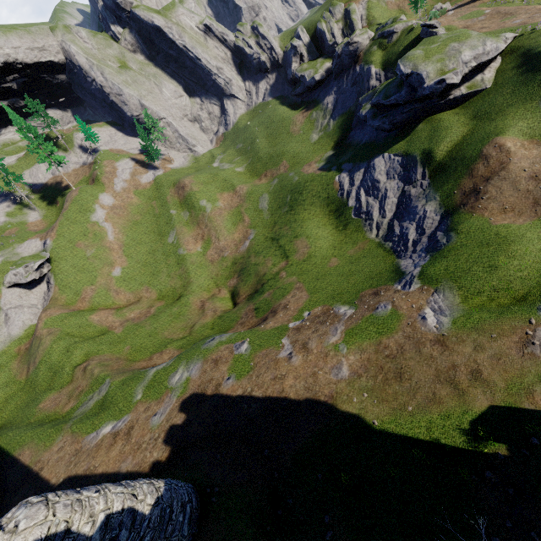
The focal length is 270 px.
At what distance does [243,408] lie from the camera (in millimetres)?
20750

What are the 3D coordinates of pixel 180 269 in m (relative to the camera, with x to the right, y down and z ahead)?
(-15.95, -0.22, 47.94)

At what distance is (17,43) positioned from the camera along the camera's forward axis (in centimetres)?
5941

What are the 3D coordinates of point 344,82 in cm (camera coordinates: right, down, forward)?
(1437, -3655, 5256)

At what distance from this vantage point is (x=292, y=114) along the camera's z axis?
201 ft

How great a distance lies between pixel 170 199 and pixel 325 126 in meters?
35.1

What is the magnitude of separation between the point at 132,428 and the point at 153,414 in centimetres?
200

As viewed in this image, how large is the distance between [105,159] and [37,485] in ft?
205

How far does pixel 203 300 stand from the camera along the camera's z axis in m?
43.0

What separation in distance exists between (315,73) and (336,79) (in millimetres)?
5484

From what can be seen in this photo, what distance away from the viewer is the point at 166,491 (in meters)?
13.3

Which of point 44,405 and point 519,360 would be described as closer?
point 519,360

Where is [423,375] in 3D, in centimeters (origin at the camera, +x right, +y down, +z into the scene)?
(988, 678, 1742)

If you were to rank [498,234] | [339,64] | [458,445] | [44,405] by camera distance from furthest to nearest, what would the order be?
[339,64] → [44,405] → [498,234] → [458,445]

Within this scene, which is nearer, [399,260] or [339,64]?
[399,260]

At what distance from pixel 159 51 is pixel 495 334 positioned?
90381 millimetres

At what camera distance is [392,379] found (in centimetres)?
1817

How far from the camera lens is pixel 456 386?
52.7 feet

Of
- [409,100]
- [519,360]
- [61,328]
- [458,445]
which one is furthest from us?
[61,328]

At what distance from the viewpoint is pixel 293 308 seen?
30.7 metres

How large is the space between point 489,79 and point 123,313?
191 feet

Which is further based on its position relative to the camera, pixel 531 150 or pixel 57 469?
pixel 531 150

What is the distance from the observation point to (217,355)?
26.3 metres
